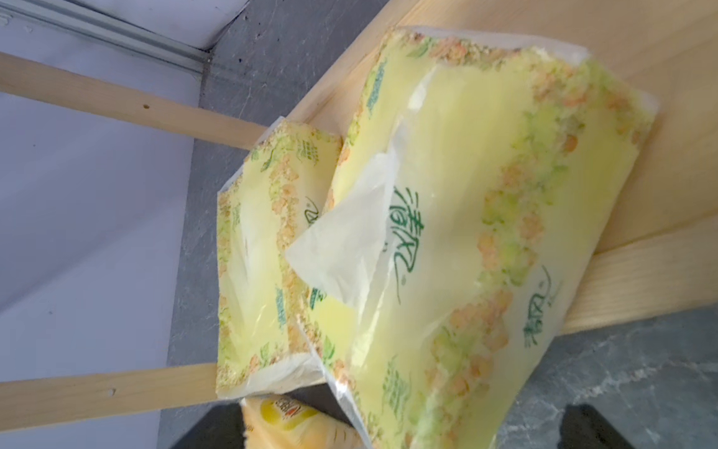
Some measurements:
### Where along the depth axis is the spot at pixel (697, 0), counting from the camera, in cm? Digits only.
10.8

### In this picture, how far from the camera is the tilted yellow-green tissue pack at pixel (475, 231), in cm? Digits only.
10.8

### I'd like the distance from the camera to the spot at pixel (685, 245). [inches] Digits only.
4.2

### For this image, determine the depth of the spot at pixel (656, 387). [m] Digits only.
0.127

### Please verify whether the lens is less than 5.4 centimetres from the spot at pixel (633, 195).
no

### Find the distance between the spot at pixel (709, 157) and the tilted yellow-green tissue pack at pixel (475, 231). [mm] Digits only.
66

